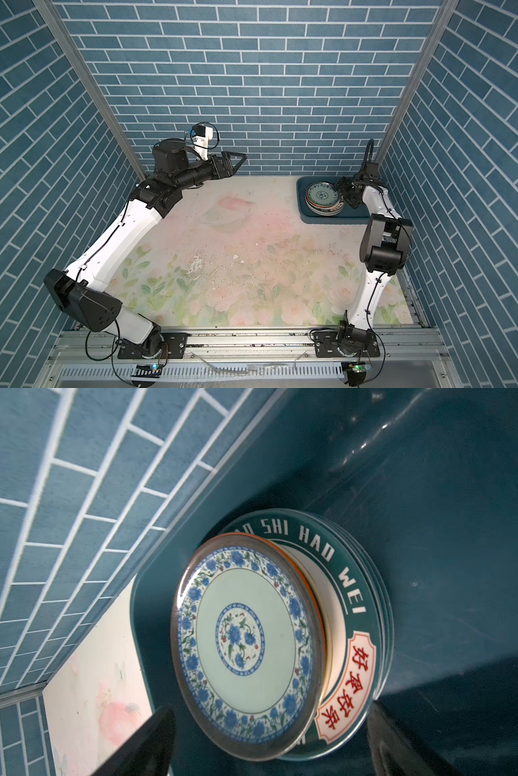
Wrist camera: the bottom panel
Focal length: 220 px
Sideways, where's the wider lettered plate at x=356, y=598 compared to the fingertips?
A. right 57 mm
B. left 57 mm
A. right 57 mm
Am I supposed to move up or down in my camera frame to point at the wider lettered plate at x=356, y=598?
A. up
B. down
A. up
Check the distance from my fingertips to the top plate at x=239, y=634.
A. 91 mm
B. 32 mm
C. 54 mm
A. 91 mm
